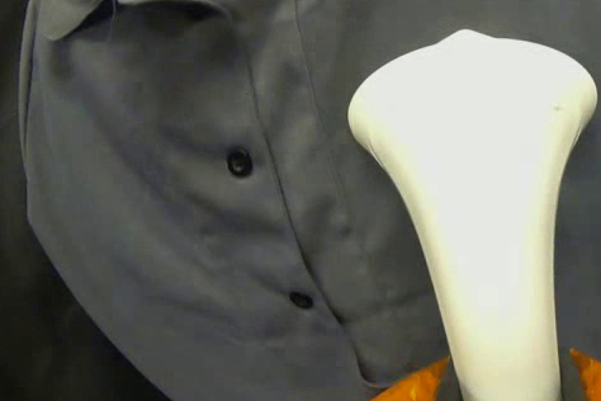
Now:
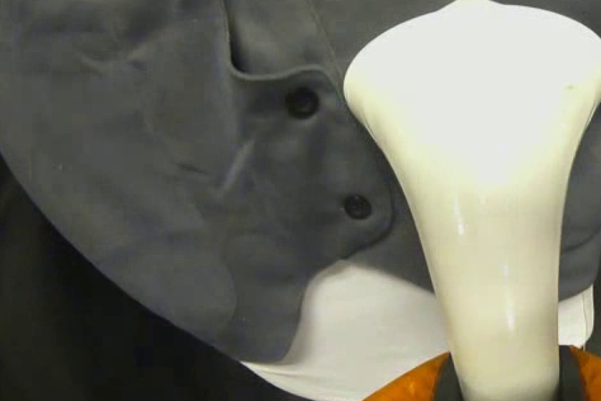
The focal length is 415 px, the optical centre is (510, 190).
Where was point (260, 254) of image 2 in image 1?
out of view
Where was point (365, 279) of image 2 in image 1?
out of view
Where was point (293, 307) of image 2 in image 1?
out of view
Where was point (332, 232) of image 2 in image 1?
out of view
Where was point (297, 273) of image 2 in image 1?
out of view
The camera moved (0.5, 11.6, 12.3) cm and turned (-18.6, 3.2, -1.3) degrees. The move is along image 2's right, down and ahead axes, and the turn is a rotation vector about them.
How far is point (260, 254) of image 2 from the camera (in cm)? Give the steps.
In image 1: out of view, so can't triangulate
Depth: about 23.1 cm
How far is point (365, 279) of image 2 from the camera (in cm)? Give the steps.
In image 1: out of view, so can't triangulate
Depth: about 26.9 cm
